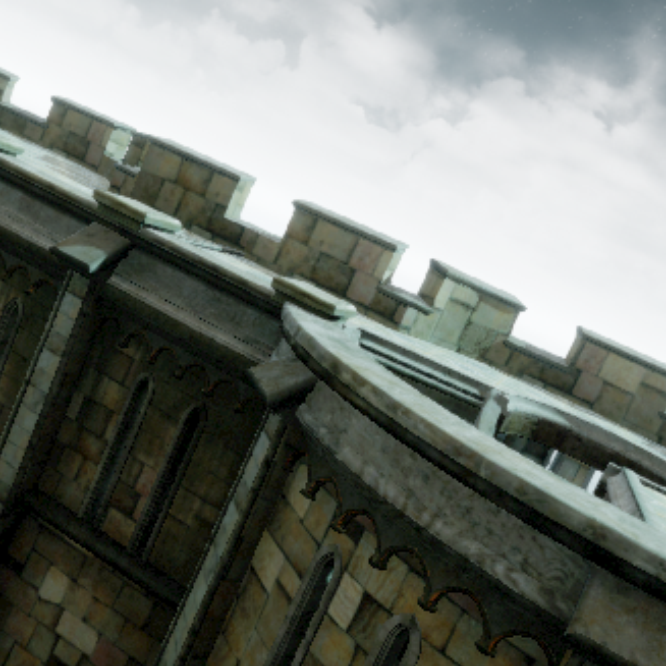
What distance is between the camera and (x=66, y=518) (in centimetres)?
1013

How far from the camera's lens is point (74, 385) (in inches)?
405

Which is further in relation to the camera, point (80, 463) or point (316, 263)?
point (316, 263)

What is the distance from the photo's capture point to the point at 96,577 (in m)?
10.1

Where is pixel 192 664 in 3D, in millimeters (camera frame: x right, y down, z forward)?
(-1564, 3749, 7507)

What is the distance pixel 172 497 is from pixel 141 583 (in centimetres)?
133

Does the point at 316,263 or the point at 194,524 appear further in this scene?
the point at 316,263

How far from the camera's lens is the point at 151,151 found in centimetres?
1408

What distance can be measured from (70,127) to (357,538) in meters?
16.5

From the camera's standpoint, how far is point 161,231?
33.0 feet

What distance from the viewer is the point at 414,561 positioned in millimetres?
5732

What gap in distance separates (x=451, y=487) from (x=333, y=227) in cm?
806

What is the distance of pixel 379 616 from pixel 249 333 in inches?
176

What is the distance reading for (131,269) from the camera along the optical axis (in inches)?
388

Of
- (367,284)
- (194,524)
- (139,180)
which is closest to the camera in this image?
(194,524)

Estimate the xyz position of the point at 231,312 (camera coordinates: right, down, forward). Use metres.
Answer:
(-1.41, -0.29, 9.28)

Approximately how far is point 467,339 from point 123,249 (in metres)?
6.94

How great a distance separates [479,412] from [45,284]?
702 cm

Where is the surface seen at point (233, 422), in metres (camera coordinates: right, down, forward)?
(-1.39, 1.27, 9.38)

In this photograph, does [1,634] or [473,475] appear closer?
[473,475]

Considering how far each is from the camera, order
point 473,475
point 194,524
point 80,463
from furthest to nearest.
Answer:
1. point 80,463
2. point 194,524
3. point 473,475

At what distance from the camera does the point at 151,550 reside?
9.82 meters

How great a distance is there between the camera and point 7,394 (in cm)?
1080
